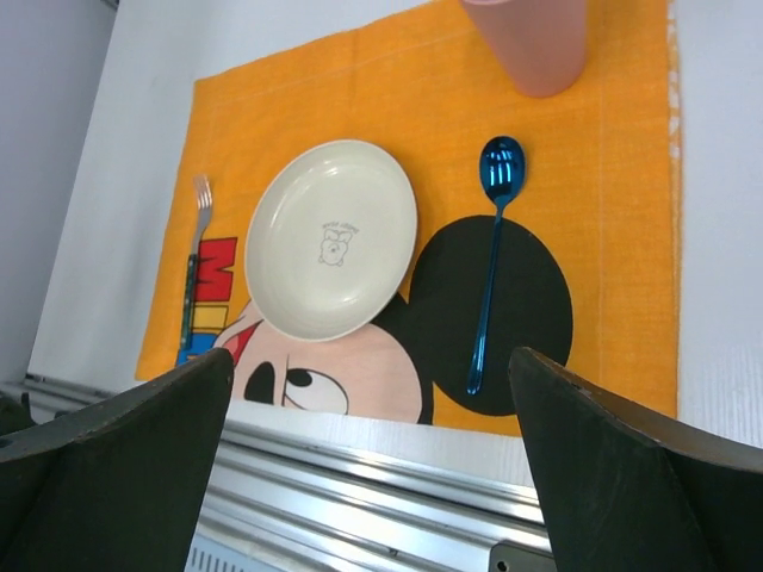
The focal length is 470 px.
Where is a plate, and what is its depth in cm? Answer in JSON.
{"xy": [332, 229], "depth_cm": 46.8}
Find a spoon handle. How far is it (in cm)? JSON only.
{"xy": [478, 356], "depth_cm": 37.2}
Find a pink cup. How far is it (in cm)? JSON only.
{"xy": [537, 36], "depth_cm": 31.5}
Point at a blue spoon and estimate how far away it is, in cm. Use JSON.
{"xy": [502, 160], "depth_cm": 37.3}
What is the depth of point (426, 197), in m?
0.425
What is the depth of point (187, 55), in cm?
67.7
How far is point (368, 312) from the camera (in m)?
0.412
